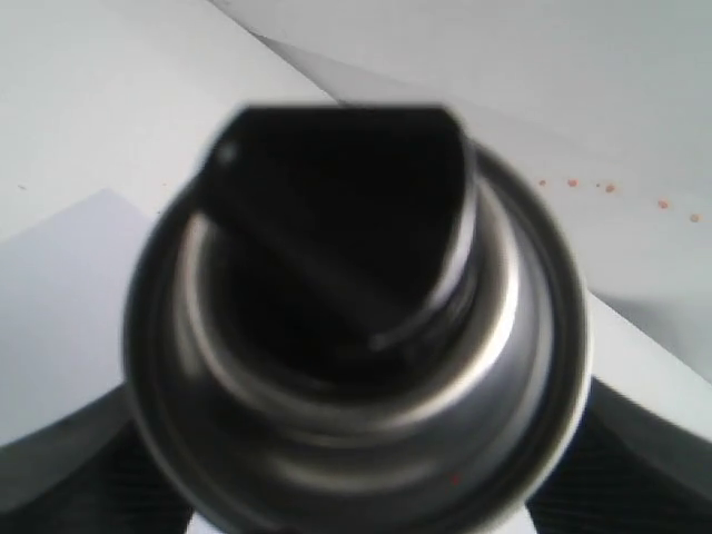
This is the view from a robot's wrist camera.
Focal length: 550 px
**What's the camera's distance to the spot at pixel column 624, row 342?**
Its depth is about 49.6cm.

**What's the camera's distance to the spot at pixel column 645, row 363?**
Its depth is about 48.9cm.

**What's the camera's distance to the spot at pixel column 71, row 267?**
Its depth is about 33.8cm.

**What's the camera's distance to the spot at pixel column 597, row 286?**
Its depth is about 51.4cm.

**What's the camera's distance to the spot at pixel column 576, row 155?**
Its depth is about 44.5cm.

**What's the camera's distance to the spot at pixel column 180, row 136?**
Its depth is about 43.7cm.

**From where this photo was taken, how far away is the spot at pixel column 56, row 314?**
About 31.8cm from the camera.

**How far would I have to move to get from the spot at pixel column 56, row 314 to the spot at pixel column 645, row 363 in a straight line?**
Estimated: 46.6cm.

